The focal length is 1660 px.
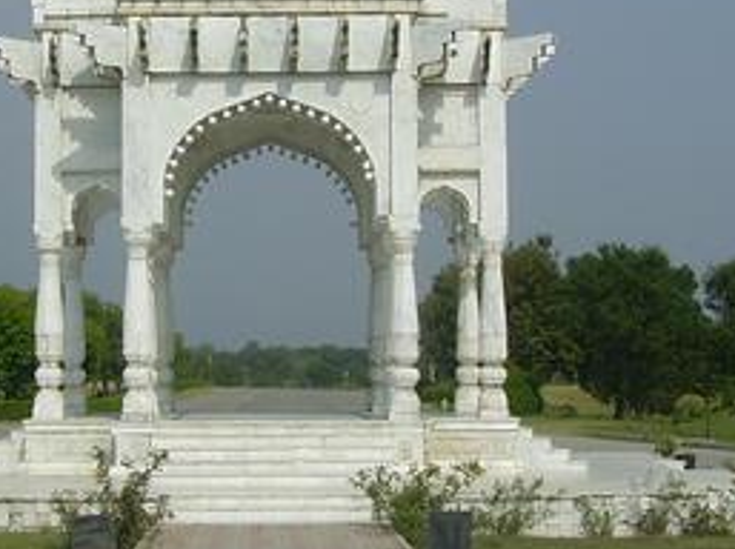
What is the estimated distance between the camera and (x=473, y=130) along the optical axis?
1051 inches

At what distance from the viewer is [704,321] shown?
6021 centimetres

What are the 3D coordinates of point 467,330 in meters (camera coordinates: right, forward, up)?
(1.56, 26.56, -0.87)

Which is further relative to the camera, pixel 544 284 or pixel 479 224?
pixel 544 284

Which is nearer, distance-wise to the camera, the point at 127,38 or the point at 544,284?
the point at 127,38

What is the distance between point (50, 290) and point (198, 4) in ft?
16.6

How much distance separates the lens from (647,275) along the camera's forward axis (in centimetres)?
6416

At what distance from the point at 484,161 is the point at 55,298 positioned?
7033mm

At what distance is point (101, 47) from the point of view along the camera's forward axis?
965 inches

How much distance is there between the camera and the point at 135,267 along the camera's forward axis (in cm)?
2337

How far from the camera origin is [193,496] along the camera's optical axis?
68.5ft

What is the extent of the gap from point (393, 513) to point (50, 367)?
7970mm

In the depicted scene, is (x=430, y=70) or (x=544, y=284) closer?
(x=430, y=70)

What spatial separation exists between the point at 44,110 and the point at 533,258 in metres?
49.1

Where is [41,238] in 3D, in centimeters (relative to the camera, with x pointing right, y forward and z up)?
(-501, 2530, 55)

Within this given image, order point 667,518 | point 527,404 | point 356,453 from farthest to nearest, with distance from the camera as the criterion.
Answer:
point 527,404 → point 356,453 → point 667,518

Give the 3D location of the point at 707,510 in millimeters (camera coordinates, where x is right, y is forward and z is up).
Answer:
(3730, 18960, -2589)

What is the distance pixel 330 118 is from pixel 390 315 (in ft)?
9.93

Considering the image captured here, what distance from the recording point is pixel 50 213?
1006 inches

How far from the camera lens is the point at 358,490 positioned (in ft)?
69.5

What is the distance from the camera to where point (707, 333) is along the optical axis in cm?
5902

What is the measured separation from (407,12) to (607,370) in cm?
4260

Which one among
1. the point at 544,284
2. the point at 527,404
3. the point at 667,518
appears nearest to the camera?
the point at 667,518
